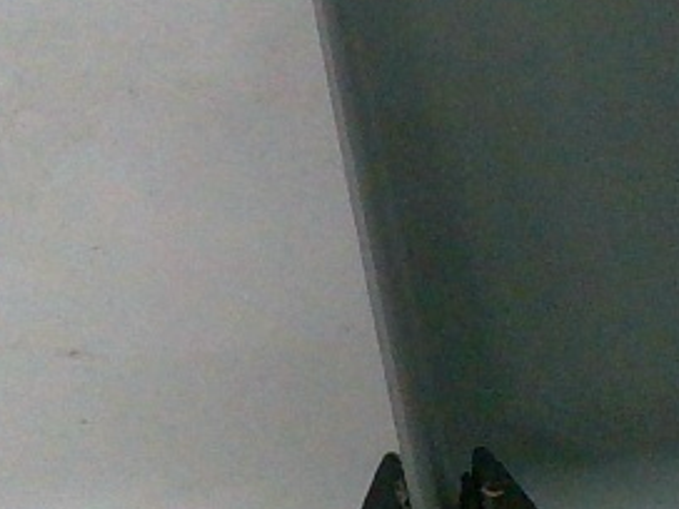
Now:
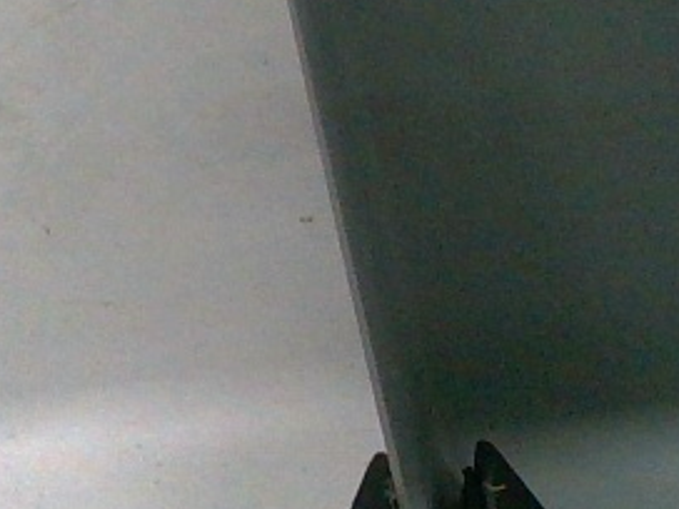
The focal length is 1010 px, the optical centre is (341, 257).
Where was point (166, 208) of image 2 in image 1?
[180, 189]
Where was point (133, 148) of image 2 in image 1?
[126, 88]
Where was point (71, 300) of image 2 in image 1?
[8, 343]
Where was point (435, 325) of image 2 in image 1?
moved
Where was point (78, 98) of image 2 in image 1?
[37, 4]
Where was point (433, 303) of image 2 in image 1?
moved
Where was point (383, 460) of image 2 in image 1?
on the gripper
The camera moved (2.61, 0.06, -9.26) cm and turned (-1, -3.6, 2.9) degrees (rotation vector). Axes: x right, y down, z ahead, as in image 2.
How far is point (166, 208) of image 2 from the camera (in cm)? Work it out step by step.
Match in image 1: (180, 189)
Lens distortion: small
With the camera's turn undone = (180, 189) rotated by (1, 3.6, -2.9) degrees = (241, 178)
Disparity in x = 241 - 166 = 75 px
Pixels from centre = 241 - 341 = -100 px
Depth = (focal length · move right - pixels from centre · move ahead) / disparity = (1010 · 2.61 - (-100) · (-9.26)) / 75 = (2636.1 - 926) / 75 = 1710.1 / 75 = 22.8 cm
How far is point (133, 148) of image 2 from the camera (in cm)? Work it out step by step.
Match in image 1: (126, 88)
Lens distortion: small
With the camera's turn undone = (126, 88) rotated by (1, 3.6, -2.9) degrees = (182, 81)
Disparity in y = 81 - 148 = -67 px
Pixels from centre = 81 - 257 = -176 px
Depth = (focal length · move down - pixels from centre · move ahead) / disparity = (1010 · 0.06 - (-176) · (-9.26)) / (-67) = (60.6 - 1629.76) / (-67) = -1569.16 / (-67) = 23.4 cm
